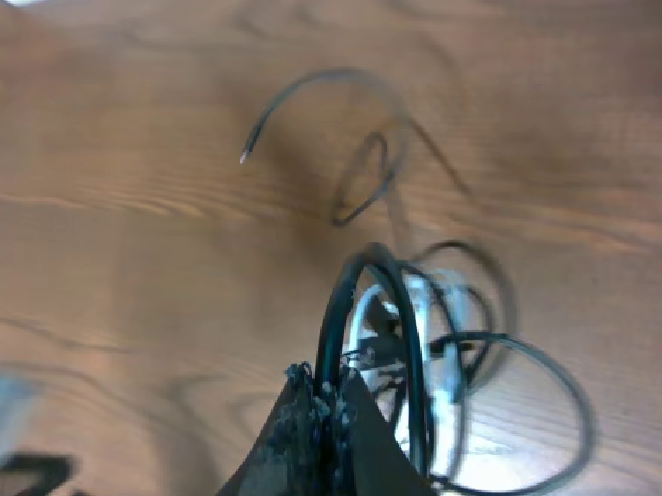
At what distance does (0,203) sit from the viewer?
0.725m

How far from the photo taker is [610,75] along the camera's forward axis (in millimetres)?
396

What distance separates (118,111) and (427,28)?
1.424 ft

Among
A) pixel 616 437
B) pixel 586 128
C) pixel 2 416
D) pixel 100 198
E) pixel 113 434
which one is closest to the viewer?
pixel 2 416

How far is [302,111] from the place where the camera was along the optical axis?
1.683 feet

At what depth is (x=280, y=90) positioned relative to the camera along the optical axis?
0.528 meters

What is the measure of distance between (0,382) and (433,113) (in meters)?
0.407

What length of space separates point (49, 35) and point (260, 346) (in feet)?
2.047

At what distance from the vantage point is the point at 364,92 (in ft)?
1.592

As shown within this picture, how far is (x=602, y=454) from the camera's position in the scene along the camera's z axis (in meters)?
0.373

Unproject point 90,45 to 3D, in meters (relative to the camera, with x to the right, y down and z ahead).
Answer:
(-0.364, -0.307, 0.671)

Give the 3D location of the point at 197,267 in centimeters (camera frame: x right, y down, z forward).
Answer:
(-16.3, 2.4, 55.0)

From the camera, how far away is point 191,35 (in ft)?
1.937

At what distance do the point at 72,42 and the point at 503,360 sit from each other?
750 millimetres

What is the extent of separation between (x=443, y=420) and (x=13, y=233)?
0.695m

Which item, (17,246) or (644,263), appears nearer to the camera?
(644,263)

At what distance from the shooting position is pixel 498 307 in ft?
1.358

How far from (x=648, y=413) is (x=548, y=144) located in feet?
0.767

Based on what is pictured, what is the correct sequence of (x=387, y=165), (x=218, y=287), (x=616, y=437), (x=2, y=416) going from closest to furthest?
1. (x=2, y=416)
2. (x=616, y=437)
3. (x=387, y=165)
4. (x=218, y=287)

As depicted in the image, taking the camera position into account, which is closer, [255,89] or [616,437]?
[616,437]

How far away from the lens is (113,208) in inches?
24.32

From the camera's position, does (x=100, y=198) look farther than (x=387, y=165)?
Yes

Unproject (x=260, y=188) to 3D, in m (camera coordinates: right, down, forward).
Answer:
(-0.081, -0.068, 0.525)
